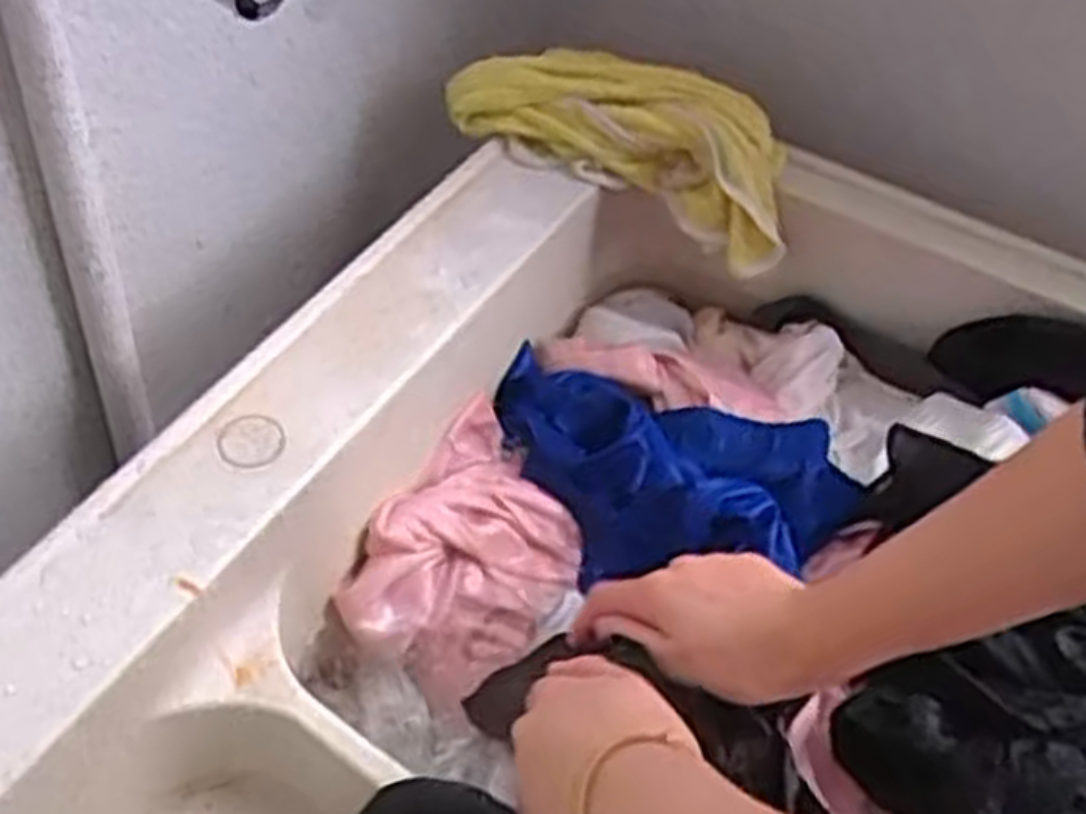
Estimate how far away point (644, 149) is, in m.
0.77
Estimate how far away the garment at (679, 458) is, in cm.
73.1
